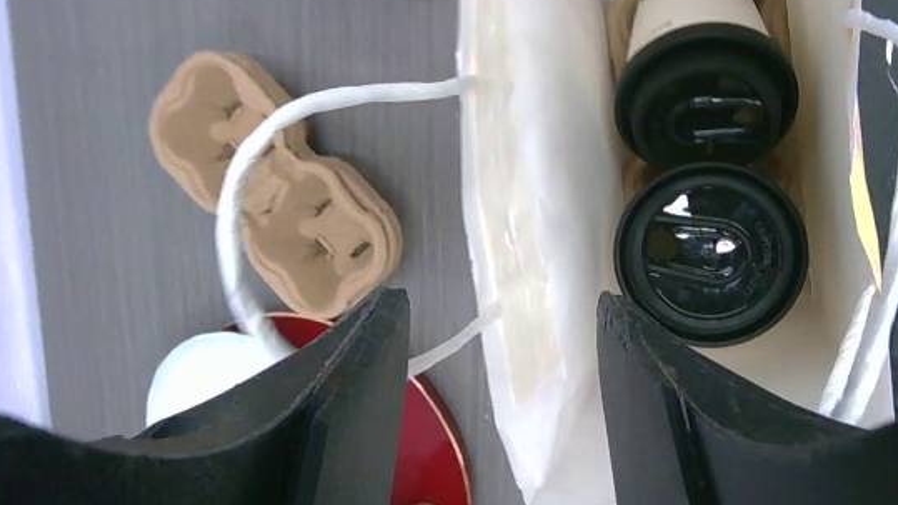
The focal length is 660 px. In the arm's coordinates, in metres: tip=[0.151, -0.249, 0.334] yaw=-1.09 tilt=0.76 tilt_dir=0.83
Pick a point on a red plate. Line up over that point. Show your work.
Red plate: at (432, 457)
Where the gripper would land: (641, 177)
Gap right in the picture ≈ -0.168 m
Gap up in the picture ≈ -0.244 m
Picture right, in the arm's axes = (cos(yaw), sin(yaw)) = (cos(-1.09), sin(-1.09)) = (0.462, -0.887)
Picture up, in the arm's axes = (-sin(yaw), cos(yaw)) = (0.887, 0.462)
Move = gap right · picture right + gap up · picture up = -0.168 · (0.462, -0.887) + (-0.244) · (0.887, 0.462) = (-0.294, 0.036) m
Target = tip + move = (0.151, -0.249) + (-0.294, 0.036) = (-0.143, -0.213) m
Distance to move = √((-0.294)² + 0.036²) = 0.296 m
Lined up already (within 0.02 m)? 0.296 ≥ 0.02, so no
